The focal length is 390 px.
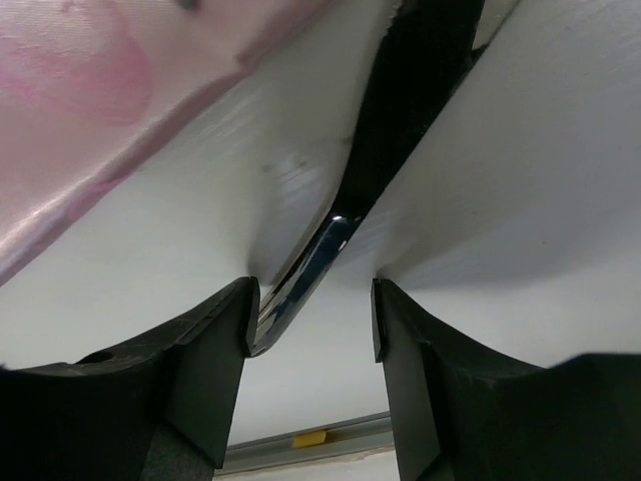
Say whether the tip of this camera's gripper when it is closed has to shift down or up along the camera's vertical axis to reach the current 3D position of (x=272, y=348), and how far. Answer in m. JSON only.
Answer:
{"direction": "down", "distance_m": 0.035}

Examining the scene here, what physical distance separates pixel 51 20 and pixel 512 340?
0.190 metres

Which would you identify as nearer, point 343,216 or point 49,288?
point 343,216

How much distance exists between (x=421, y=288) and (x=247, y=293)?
0.065 m

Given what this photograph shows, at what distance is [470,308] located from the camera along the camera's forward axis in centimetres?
15.9

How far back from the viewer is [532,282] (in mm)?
145

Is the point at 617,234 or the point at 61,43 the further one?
the point at 617,234

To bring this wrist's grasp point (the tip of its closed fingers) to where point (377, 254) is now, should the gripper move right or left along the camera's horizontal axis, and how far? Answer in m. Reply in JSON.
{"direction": "right", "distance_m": 0.023}

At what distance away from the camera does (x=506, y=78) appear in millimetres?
93

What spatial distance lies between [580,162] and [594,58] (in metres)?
0.029

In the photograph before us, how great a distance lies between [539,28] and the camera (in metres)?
0.084

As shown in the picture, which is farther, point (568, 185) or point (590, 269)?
point (590, 269)

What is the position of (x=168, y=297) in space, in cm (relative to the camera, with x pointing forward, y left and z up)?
(16.8, 6.9, -2.5)

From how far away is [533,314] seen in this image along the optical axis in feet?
0.522

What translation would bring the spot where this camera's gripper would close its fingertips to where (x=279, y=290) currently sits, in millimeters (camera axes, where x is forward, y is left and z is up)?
(7, 14, -2)

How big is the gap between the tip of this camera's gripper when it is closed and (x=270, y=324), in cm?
3.4

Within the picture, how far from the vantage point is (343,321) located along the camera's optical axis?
0.172 metres

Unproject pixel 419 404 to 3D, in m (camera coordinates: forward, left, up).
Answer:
(0.081, -0.019, -0.035)

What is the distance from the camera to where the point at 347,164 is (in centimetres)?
11.3

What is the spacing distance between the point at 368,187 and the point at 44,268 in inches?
5.37

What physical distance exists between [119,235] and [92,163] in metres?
0.045

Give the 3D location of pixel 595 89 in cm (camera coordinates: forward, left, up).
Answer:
(9.3, -6.4, 3.5)

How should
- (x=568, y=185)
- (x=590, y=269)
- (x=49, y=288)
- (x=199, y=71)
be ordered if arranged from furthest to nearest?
(x=49, y=288)
(x=590, y=269)
(x=568, y=185)
(x=199, y=71)

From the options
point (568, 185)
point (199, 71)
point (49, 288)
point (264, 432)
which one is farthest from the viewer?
point (264, 432)

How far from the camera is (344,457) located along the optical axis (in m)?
0.292

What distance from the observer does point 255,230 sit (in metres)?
0.135

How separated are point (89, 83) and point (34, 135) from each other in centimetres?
2.4
